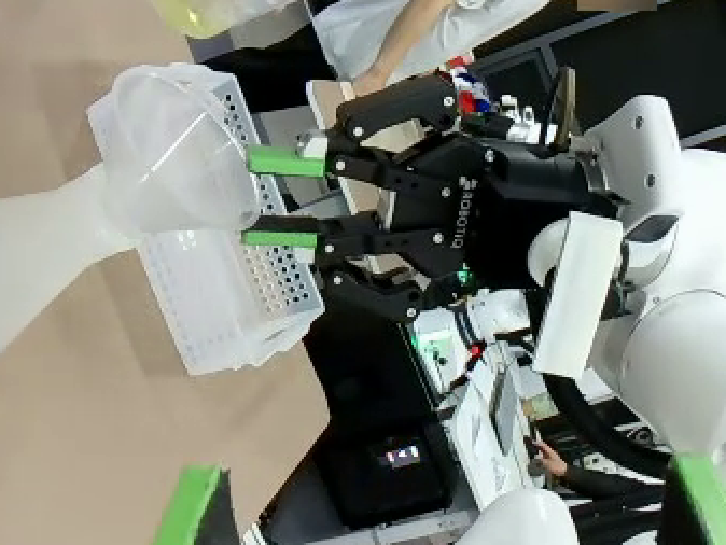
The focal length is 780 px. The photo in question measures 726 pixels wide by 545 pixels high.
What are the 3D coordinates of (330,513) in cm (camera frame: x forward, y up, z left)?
(291.6, -93.0, 13.7)

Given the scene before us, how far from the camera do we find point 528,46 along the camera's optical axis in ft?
14.03

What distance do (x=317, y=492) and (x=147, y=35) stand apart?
2318 mm

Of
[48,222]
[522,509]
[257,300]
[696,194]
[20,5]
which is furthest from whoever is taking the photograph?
[257,300]

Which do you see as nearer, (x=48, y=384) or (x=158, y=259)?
(x=48, y=384)

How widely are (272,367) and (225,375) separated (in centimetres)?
10.5

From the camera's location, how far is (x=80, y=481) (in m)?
0.53

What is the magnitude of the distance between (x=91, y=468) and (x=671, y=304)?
419 millimetres

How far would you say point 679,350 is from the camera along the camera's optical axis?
1.378 feet

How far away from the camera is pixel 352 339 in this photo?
201.7cm

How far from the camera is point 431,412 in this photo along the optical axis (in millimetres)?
1954

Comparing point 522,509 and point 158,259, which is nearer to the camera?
point 158,259

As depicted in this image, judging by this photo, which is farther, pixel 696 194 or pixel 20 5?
pixel 20 5

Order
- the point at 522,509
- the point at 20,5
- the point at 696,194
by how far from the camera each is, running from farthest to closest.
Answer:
the point at 522,509 → the point at 20,5 → the point at 696,194

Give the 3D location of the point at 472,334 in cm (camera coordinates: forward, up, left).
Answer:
(191.8, -15.6, -27.1)

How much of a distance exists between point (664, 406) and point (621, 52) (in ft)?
14.09

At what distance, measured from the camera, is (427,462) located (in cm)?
277.9

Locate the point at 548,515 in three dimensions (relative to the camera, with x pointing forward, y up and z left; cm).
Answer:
(78.5, -26.0, -19.3)

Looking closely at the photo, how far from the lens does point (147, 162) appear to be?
368 mm

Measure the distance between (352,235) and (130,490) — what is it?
312 millimetres

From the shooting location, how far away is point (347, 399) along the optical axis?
2035 millimetres

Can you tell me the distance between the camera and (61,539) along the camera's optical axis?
0.48m

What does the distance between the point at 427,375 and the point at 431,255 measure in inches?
60.11
